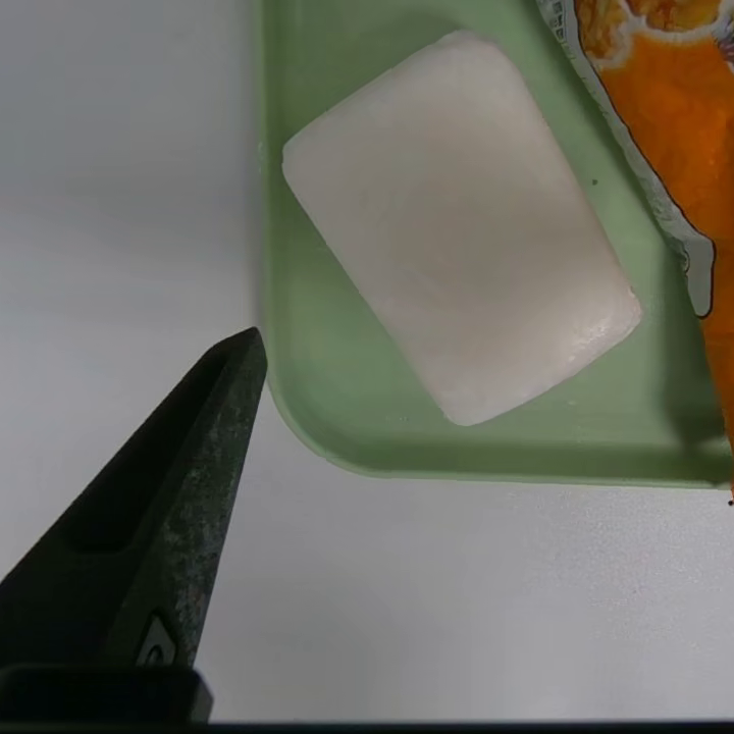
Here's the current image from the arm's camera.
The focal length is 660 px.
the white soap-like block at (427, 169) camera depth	6.1 inches.
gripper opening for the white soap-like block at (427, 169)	2.3 inches.
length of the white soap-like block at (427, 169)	3.4 inches.
